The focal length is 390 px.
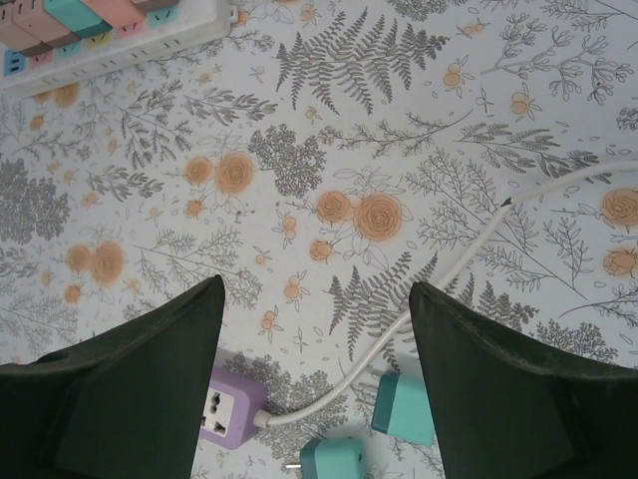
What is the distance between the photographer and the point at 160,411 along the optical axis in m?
0.092

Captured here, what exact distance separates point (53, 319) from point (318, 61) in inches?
15.53

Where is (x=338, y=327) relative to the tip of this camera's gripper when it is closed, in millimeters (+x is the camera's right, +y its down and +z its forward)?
(16, 56, 179)

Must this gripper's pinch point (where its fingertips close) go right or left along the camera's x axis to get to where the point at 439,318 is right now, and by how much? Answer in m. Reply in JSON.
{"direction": "right", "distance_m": 0.035}

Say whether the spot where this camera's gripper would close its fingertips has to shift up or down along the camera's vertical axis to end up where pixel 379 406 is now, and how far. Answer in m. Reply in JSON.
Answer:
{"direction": "down", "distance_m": 0.105}

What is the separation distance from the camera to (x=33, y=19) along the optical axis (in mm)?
394

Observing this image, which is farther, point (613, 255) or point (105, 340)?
point (613, 255)

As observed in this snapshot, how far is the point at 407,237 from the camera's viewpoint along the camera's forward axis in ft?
1.047

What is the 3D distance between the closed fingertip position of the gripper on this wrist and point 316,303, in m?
0.191

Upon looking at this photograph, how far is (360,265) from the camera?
329mm

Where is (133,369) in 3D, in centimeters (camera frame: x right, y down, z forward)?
(-3.8, 2.7, 7.9)

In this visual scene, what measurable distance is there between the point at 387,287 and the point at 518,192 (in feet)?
0.410

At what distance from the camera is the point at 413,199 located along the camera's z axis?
1.055ft

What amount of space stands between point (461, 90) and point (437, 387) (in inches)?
10.85

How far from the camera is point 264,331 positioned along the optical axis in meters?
0.348

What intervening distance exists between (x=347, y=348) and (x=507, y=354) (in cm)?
25.6

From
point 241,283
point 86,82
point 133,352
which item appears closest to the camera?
point 133,352

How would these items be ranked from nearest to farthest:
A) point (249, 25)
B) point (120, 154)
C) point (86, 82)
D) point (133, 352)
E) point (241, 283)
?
point (133, 352) → point (241, 283) → point (249, 25) → point (120, 154) → point (86, 82)

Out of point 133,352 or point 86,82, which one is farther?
point 86,82

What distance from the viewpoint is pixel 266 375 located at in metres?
0.343

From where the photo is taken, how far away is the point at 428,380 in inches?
4.90

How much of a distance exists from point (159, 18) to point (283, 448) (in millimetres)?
434

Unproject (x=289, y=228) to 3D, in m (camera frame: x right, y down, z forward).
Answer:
(-0.028, -0.009, 0.353)

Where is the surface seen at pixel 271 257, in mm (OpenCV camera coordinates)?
(-45, 18, 355)

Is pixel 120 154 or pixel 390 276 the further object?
pixel 120 154

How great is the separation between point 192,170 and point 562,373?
15.10 inches

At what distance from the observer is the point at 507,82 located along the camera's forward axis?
309 mm
